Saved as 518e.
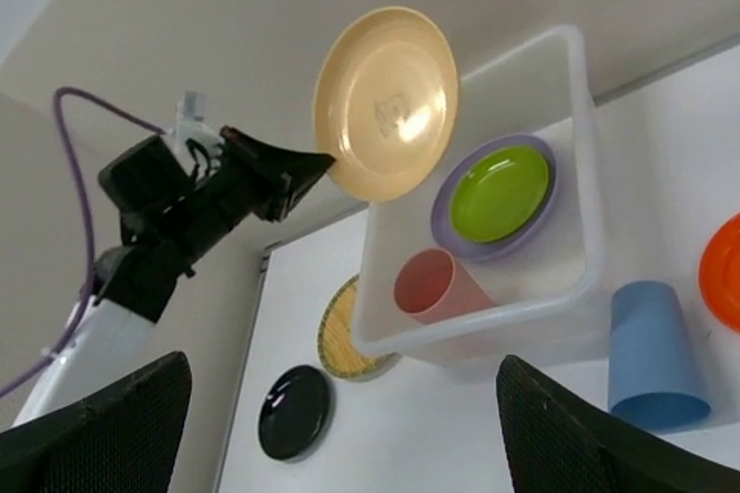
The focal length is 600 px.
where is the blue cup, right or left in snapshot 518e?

Right.

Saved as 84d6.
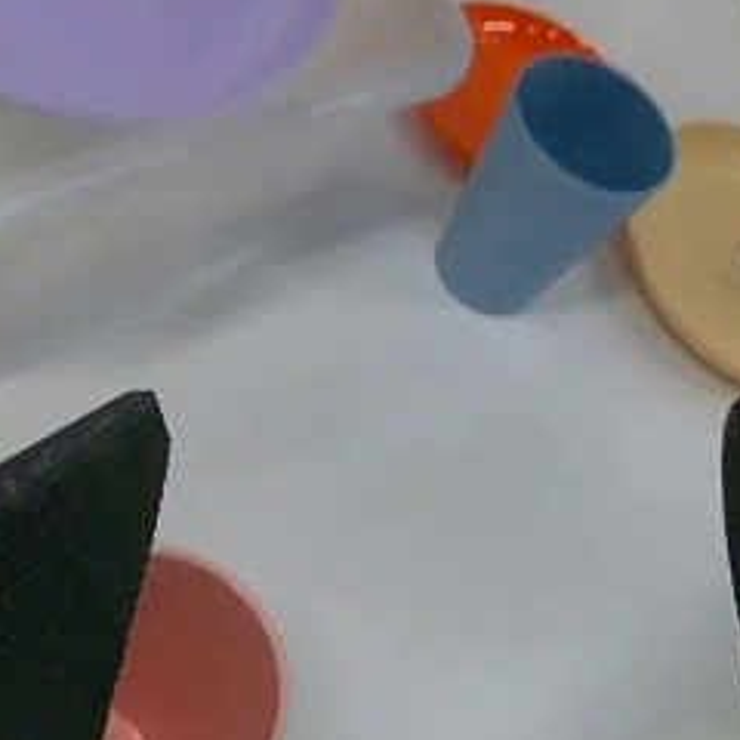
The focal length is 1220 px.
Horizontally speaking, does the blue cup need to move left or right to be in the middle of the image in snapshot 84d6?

Left.

